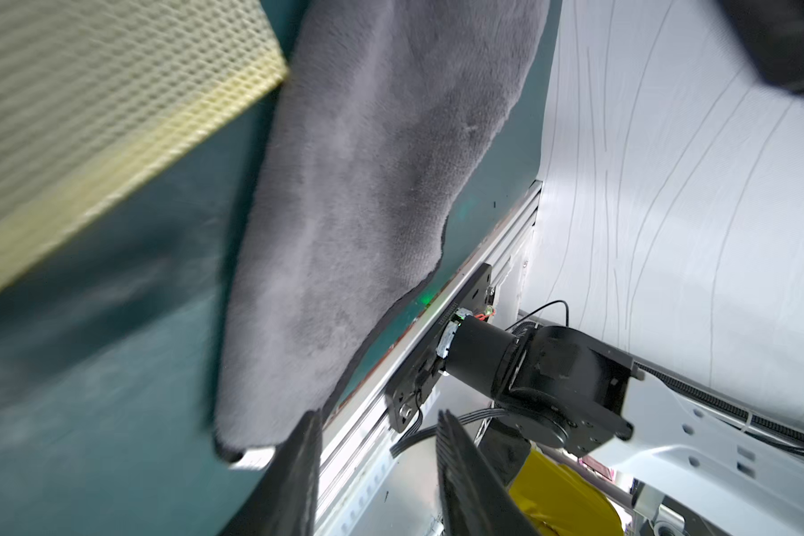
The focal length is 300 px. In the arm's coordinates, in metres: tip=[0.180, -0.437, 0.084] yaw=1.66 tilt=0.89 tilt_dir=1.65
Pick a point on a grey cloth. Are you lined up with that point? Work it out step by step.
Grey cloth: pixel (405, 83)
Spot straight below the gripper: (270, 341)
Error right in the picture: about 0.082 m
Error up in the picture: about 0.094 m
Picture right, in the arm's axes = (cos(yaw), sin(yaw)) = (cos(1.66), sin(1.66)) = (-0.089, 0.996)
Picture up, in the arm's axes = (-sin(yaw), cos(yaw)) = (-0.996, -0.089)
Move = error right * picture right + error up * picture up = 0.082 * (-0.089, 0.996) + 0.094 * (-0.996, -0.089) = (-0.101, 0.073) m
Target = tip + move = (0.180, -0.437) + (-0.101, 0.073) = (0.079, -0.364) m
Length of the move = sqrt((-0.101)^2 + 0.073^2) = 0.125 m
Lined up (within 0.02 m)? 0.125 >= 0.02, so no
